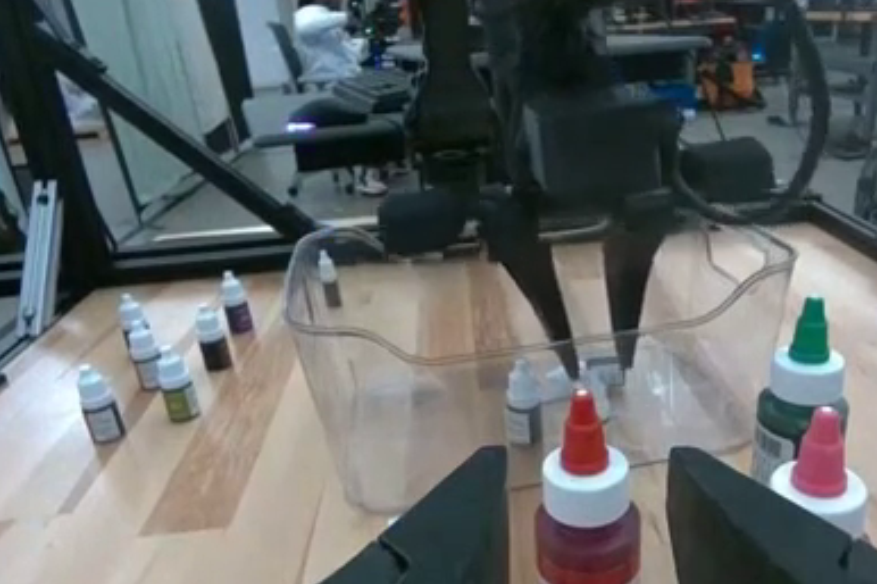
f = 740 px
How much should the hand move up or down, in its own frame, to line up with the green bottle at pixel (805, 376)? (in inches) Down 2.1 inches
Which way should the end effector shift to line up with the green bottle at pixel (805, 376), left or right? Right
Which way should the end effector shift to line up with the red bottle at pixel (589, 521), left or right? Right
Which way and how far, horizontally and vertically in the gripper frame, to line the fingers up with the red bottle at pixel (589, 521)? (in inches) Right 0.4 inches; down 2.8 inches
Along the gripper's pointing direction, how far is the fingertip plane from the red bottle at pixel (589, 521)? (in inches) About 3.7 inches
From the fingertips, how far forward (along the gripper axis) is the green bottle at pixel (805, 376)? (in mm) About 165 millimeters
